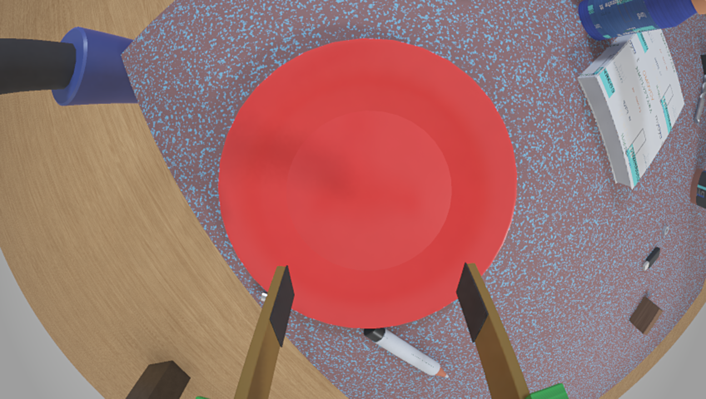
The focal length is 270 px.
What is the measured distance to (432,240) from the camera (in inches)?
8.22

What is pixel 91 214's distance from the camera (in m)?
0.944

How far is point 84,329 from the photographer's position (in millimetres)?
1249

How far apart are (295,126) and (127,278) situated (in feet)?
4.974

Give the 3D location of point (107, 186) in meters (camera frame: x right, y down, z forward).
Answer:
(-1.149, -0.060, 0.899)

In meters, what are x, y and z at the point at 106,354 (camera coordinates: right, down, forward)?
(-2.065, 1.299, 1.312)

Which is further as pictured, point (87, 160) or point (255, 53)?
point (87, 160)

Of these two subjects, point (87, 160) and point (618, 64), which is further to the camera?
point (87, 160)

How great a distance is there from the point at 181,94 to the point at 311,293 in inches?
7.79

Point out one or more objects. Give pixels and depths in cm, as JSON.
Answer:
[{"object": "plate", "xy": [367, 181], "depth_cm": 19.6}, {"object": "book", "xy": [627, 102], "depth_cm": 14.7}, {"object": "plug", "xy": [651, 258], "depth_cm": 21.5}, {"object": "block", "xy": [636, 312], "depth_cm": 24.9}, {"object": "marker", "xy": [404, 351], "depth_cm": 23.0}]

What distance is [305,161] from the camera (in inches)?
7.56

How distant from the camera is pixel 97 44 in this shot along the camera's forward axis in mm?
158

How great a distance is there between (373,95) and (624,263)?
390 millimetres

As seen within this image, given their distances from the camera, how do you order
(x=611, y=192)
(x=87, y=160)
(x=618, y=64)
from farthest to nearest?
1. (x=87, y=160)
2. (x=611, y=192)
3. (x=618, y=64)

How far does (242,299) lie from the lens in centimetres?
103.5

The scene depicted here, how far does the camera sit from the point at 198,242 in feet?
3.156

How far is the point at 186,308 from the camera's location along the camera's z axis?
1.070 metres

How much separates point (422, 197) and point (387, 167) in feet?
0.116
